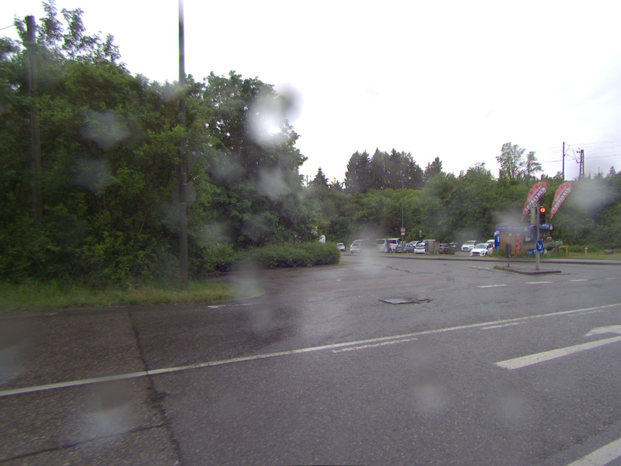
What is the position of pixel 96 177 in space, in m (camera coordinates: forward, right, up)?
(8.07, -4.41, 1.09)

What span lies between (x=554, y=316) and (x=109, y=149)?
34.2 feet

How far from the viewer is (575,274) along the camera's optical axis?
1565 cm

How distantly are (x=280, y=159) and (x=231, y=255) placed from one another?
9.54m

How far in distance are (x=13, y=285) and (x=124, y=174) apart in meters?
3.04

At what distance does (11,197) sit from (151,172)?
10.7 feet

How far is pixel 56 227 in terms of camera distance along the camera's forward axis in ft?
31.1

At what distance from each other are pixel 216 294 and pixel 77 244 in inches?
136

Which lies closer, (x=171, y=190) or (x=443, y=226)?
(x=171, y=190)

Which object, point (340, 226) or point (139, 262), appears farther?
point (340, 226)

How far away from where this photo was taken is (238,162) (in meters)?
26.3

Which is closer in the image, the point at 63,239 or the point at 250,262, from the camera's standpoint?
the point at 63,239

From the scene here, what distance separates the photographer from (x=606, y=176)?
53384 mm

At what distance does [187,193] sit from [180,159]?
837 mm

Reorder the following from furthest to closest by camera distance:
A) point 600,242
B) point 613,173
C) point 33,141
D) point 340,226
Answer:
point 340,226
point 613,173
point 600,242
point 33,141

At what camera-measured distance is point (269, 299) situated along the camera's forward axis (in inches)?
362

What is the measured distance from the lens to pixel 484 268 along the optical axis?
18.3 m

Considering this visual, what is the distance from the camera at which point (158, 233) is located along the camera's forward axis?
33.5 ft

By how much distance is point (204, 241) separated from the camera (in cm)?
1106

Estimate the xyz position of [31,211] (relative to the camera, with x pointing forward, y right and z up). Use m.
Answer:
(9.42, -6.66, 0.49)

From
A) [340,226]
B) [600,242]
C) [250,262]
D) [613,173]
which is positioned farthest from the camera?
[340,226]

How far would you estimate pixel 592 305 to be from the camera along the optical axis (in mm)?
8477

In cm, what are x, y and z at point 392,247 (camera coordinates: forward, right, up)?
(5076, 1107, -185)
